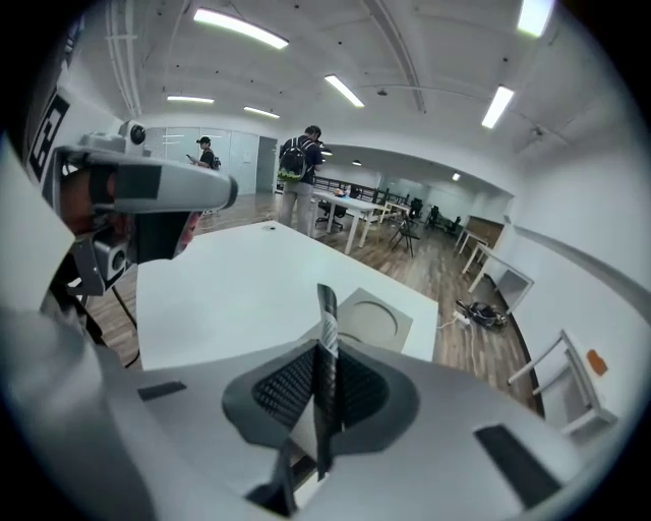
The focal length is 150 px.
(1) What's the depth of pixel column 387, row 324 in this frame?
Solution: ~21.9 cm.
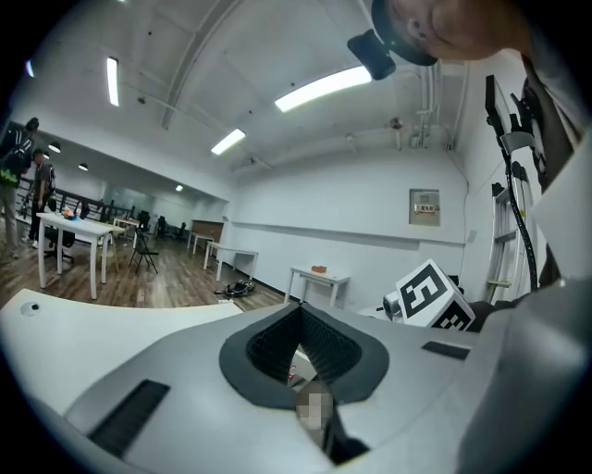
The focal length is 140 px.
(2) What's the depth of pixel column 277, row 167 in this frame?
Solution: ~339.5 cm.
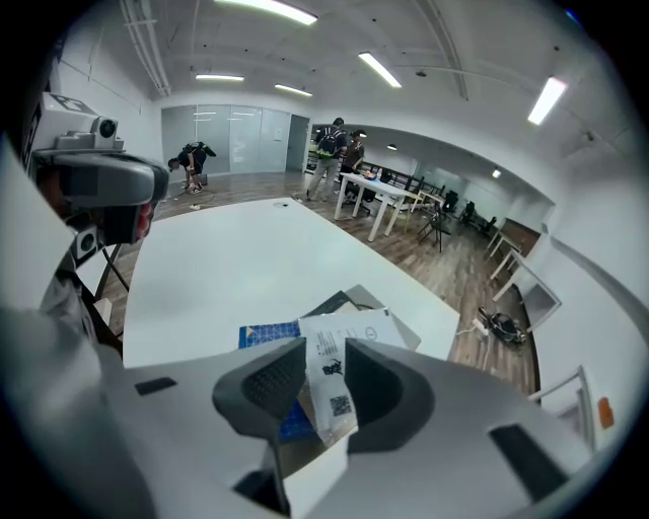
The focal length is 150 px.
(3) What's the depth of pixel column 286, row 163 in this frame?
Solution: ~531.7 cm.
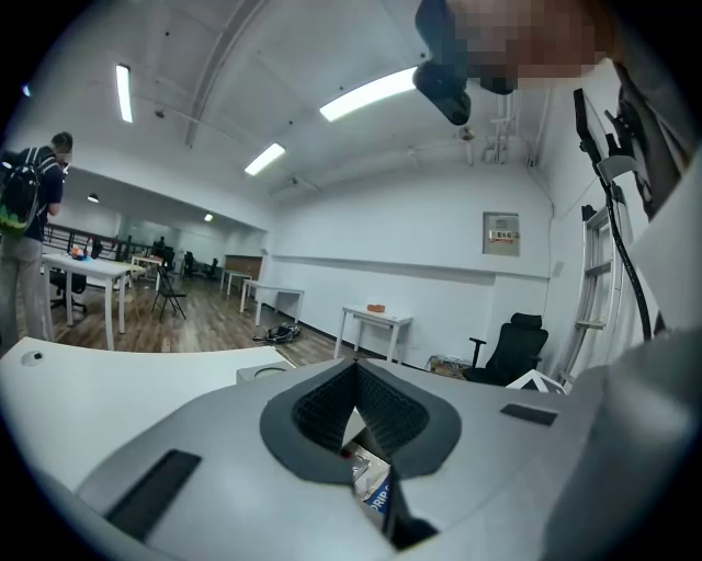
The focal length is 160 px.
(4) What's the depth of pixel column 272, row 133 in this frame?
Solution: ~210.7 cm.
